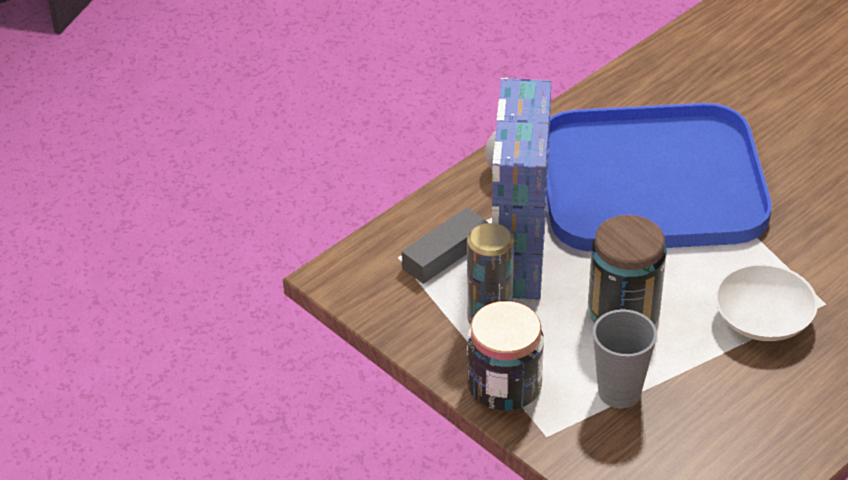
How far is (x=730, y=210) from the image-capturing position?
2.32m

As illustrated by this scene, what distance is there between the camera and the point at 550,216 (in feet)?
7.58

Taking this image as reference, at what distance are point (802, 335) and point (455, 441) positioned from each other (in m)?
1.04

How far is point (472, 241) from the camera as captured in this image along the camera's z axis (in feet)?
6.90

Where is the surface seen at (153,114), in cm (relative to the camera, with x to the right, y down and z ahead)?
(-53.9, -25.0, 372.8)

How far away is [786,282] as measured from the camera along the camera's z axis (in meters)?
2.21

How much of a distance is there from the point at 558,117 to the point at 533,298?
0.32 meters

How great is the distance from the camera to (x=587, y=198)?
2.34 m

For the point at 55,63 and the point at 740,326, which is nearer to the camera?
the point at 740,326

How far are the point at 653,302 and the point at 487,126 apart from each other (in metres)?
1.57

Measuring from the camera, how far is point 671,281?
2240mm

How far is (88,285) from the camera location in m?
3.39

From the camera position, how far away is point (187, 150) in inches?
143.63

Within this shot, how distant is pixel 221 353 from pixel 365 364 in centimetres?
25.4

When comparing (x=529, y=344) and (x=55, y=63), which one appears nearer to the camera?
(x=529, y=344)

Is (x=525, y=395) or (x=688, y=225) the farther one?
(x=688, y=225)

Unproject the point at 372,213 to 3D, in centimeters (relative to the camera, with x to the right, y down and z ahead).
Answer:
(-9.7, -5.0, 351.1)
